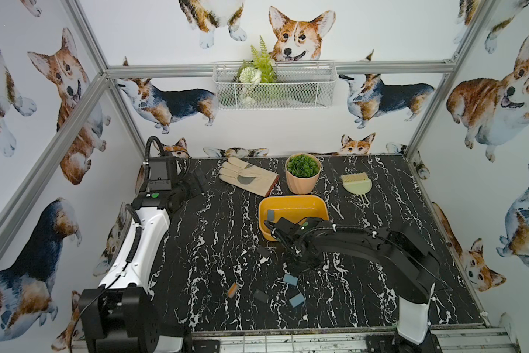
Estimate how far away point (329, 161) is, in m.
1.238
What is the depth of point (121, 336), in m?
0.427
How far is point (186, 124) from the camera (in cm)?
113.7
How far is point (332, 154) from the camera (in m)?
1.273
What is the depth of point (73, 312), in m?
0.779
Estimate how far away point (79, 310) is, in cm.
40.6
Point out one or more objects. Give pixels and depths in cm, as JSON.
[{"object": "black eraser", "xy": [262, 250], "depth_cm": 96.0}, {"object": "artificial fern and flower", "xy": [257, 73], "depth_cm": 82.9}, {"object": "blue eraser", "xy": [298, 299], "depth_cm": 84.9}, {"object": "black eraser", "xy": [259, 294], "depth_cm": 85.6}, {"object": "beige work glove", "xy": [235, 171], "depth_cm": 117.4}, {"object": "pink pot green plant", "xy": [303, 170], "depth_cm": 104.3}]
